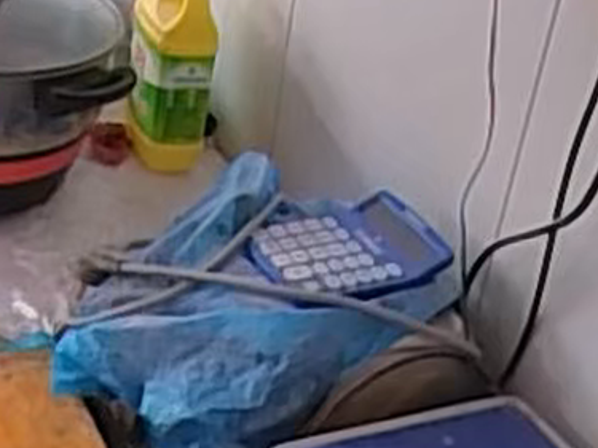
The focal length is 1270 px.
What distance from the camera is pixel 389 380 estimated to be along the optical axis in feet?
3.312

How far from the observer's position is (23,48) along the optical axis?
4.275ft

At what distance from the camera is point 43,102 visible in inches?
46.49

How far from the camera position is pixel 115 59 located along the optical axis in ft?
4.016

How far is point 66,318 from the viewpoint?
1.139 metres

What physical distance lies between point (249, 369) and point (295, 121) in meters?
0.473

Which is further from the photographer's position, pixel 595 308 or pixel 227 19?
pixel 227 19

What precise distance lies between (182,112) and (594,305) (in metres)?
0.595

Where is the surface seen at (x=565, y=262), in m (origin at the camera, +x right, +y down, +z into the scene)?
(0.204, 0.029, 0.994)

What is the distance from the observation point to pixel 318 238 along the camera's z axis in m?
1.099

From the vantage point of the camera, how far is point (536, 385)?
1.074m

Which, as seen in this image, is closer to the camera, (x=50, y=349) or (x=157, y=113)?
(x=50, y=349)

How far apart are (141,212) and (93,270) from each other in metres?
0.340

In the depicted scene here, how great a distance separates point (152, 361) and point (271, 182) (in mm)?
211

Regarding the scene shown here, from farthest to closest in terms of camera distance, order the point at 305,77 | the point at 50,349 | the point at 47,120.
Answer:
the point at 305,77 → the point at 47,120 → the point at 50,349

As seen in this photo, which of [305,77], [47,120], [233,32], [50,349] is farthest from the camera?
[233,32]

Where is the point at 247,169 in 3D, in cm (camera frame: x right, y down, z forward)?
(-4.6, -4.8, 113.1)

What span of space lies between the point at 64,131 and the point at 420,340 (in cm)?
43.7

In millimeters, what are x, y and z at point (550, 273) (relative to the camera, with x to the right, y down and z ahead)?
(197, 39, 1014)

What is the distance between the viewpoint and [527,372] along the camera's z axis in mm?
1083

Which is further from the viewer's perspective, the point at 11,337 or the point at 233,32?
the point at 233,32

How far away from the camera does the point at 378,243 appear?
1099 millimetres

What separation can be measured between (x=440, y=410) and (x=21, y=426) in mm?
335
